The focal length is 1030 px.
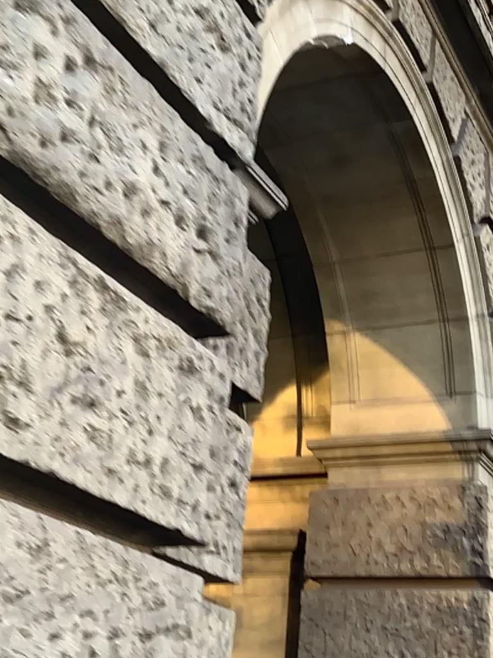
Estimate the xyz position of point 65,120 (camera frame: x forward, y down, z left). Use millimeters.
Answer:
(2039, -414, 359)

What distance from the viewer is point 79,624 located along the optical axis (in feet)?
6.45

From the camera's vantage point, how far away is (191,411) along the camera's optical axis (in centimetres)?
247

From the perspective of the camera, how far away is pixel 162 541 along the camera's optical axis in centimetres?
244

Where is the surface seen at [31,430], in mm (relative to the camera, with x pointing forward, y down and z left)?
(1906, 182, 387)

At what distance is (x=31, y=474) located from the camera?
1.97 meters

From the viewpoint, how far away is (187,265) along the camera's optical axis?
8.01 feet

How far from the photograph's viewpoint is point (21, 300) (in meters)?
1.91

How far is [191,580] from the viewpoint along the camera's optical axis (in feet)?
8.00

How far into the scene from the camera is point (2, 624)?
5.87ft

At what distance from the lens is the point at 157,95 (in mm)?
2410
